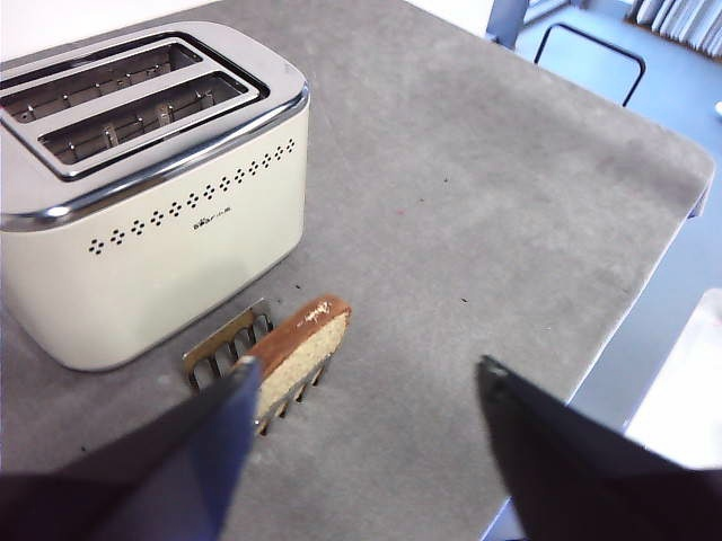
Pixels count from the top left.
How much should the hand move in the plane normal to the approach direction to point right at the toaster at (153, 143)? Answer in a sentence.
The sideways and vertical offset from the gripper's axis to the toaster at (153, 143) is 13.6 cm left and 3.3 cm up.
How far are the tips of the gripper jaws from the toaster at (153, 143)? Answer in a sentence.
The toaster at (153, 143) is located 26.0 cm from the end effector's fingertips.
